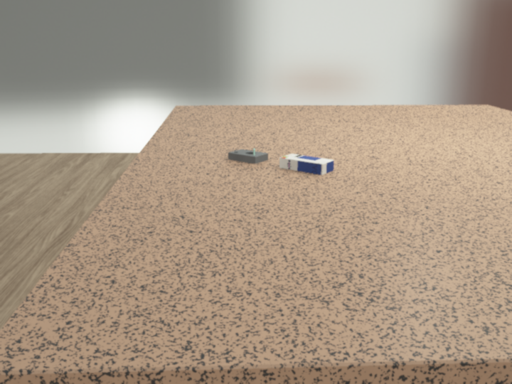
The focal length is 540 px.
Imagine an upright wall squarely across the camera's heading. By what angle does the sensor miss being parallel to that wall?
around 16°
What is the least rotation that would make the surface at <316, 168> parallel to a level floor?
around 90°
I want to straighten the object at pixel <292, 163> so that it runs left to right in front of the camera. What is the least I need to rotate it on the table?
around 37°
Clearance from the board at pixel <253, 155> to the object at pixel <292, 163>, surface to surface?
around 0.058 meters
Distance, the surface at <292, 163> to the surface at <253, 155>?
around 0.099 meters
